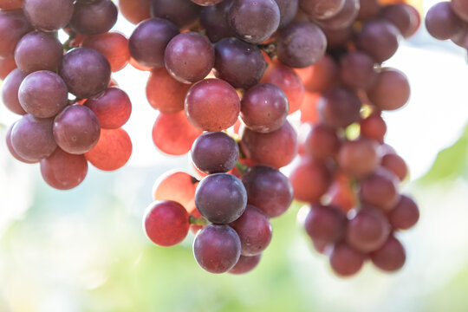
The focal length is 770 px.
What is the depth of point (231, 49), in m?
0.281
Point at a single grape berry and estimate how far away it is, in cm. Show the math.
Location: (221, 198)
Edge pixels: (195, 193), (246, 203)
Size in the image = √((246 − 195)² + (203 − 193)²) = 52 px
Physical size ≈ 1.8 cm
Distance = focal length × physical size / size in the image = 770 × 1.8 / 52 = 26.7 cm
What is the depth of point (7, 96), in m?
0.289
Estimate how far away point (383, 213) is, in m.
0.381
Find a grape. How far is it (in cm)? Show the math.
Location: (270, 146)
Edge pixels: (241, 146), (297, 145)
Size in the image = √((297 − 241)² + (146 − 145)²) = 56 px
Physical size ≈ 2.2 cm
Distance = focal length × physical size / size in the image = 770 × 2.2 / 56 = 30.3 cm
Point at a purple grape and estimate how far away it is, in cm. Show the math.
Location: (238, 62)
Edge pixels: (215, 46), (260, 78)
Size in the image = √((260 − 215)² + (78 − 46)²) = 55 px
Physical size ≈ 2.0 cm
Distance = focal length × physical size / size in the image = 770 × 2.0 / 55 = 28.0 cm
